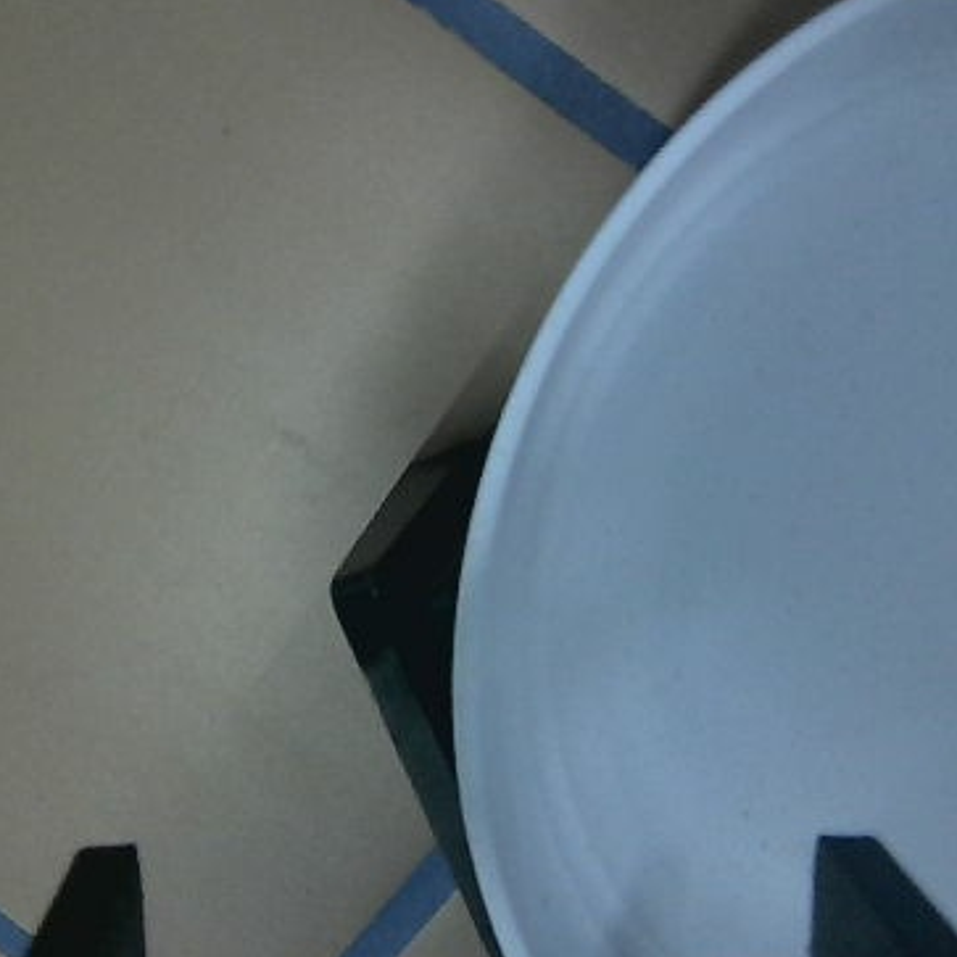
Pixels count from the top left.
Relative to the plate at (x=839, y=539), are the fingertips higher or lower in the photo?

lower

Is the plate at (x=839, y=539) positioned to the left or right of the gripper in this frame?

right

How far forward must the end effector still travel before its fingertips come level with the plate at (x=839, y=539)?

50 mm

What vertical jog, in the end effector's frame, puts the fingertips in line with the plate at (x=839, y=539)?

36 mm up

